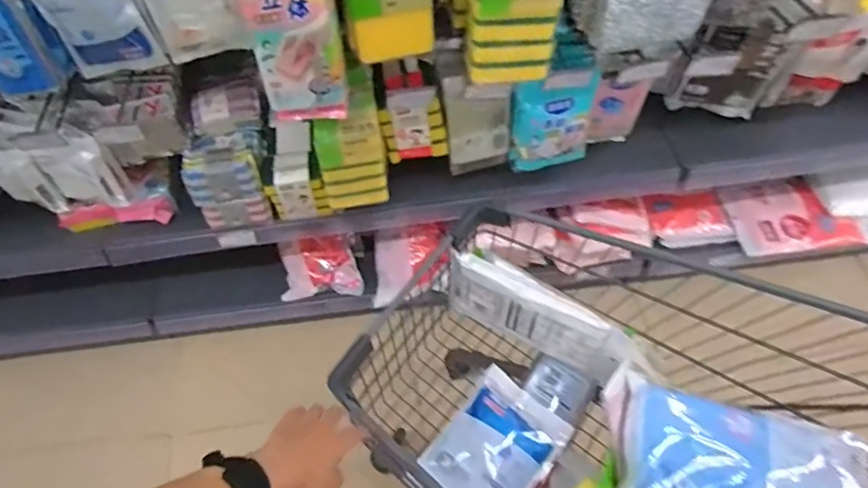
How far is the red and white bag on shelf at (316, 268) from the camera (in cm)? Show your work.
Opposite edges: (284, 267), (358, 267)
Real size: about 17.3 cm
Size in pixels = 358 - 284 = 74 px
Focal length: about 550 px
Depth = focal length * real size / size in pixels = 550 * 17.3 / 74 = 128.6 cm
